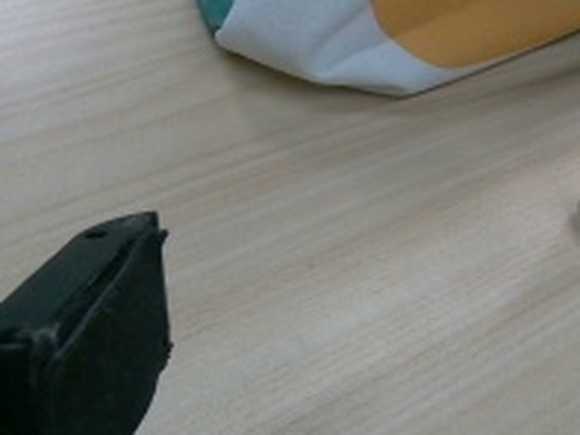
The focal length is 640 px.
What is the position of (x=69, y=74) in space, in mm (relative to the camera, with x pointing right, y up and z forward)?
(-68, 45, 205)

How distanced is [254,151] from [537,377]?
101 millimetres

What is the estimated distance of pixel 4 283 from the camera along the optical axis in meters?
0.160

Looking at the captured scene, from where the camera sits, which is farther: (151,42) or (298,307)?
(151,42)

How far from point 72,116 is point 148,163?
0.029 meters

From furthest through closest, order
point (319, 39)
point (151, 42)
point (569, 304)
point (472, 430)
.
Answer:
point (151, 42) > point (319, 39) > point (569, 304) > point (472, 430)

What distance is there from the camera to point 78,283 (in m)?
0.077

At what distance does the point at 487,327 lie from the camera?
0.164 m

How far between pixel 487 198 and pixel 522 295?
3.4cm

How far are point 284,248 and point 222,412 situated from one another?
0.047 m

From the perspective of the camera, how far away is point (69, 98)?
7.83 inches

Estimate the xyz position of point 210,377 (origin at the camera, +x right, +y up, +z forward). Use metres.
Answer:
(-0.018, -0.037, 0.150)

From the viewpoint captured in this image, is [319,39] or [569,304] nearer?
[569,304]

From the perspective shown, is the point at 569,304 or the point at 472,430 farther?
the point at 569,304

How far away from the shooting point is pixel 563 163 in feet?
0.663

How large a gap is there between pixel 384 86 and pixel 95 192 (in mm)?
93

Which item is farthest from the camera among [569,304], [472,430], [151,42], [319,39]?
[151,42]

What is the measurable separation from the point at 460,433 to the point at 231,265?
0.229ft

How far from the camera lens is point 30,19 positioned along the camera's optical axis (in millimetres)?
219

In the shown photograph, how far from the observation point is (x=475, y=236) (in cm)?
18.1

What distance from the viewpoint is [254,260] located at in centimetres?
17.0

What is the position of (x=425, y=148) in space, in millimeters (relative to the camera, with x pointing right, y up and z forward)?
(43, 22, 200)

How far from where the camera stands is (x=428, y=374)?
15.5cm
